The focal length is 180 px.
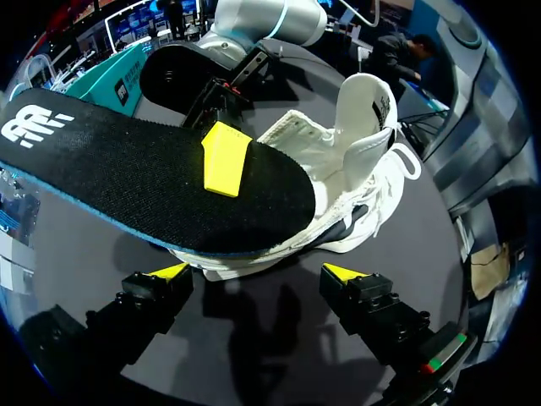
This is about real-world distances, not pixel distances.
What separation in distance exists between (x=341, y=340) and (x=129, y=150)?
0.831 ft

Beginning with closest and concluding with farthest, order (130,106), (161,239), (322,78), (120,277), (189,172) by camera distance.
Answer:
(161,239), (189,172), (120,277), (130,106), (322,78)

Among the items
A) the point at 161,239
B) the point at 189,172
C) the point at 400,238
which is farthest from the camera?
the point at 400,238

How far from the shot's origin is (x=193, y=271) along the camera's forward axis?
0.579ft

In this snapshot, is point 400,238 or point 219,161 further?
point 400,238

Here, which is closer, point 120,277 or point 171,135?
point 171,135

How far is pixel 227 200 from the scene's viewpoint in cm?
9.5

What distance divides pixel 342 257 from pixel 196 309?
0.581ft

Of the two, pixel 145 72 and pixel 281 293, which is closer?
pixel 145 72

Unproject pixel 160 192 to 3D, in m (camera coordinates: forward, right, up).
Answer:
(0.071, -0.047, 0.005)

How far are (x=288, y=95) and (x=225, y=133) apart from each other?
1.013 ft

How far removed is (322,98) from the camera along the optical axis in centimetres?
33.5

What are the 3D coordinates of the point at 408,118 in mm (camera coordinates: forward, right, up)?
(699, 833, 485)

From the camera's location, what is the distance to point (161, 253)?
0.596 feet

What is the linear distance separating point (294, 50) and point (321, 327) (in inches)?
32.64

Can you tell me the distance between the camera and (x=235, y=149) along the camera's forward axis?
99mm

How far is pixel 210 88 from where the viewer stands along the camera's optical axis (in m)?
0.121

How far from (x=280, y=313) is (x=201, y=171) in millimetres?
160

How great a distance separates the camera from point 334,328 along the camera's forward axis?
155 millimetres

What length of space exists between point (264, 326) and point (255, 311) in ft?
0.065

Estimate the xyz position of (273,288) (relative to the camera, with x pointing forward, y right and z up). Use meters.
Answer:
(0.175, 0.009, -0.091)

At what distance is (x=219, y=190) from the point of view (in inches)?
3.61

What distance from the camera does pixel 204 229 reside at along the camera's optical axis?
0.257 ft
